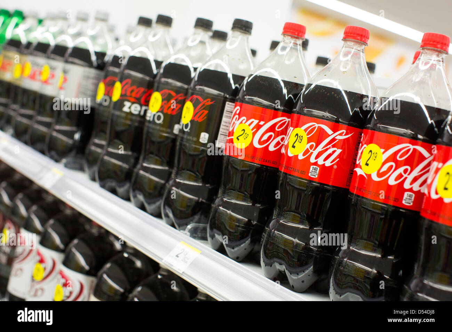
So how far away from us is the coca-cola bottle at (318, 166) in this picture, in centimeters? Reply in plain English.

Seen from the camera, the coca-cola bottle at (318, 166) lies at a depth of 75.6 centimeters.

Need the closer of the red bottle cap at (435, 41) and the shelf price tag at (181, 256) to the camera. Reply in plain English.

Between the red bottle cap at (435, 41) and the shelf price tag at (181, 256), the lens is nearest to the red bottle cap.

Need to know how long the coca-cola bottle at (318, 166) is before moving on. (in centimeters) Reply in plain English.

In the real world, the longest dimension of the coca-cola bottle at (318, 166) is about 32.8 centimeters.

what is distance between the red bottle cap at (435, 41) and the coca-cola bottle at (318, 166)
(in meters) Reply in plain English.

As the crow flies, the red bottle cap at (435, 41) to the coca-cola bottle at (318, 166) is 0.193 meters.

